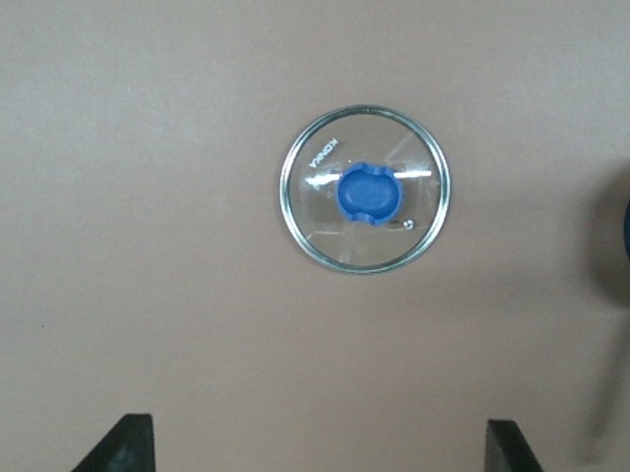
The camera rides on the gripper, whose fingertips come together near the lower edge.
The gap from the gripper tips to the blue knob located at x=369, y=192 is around 37.8 cm.
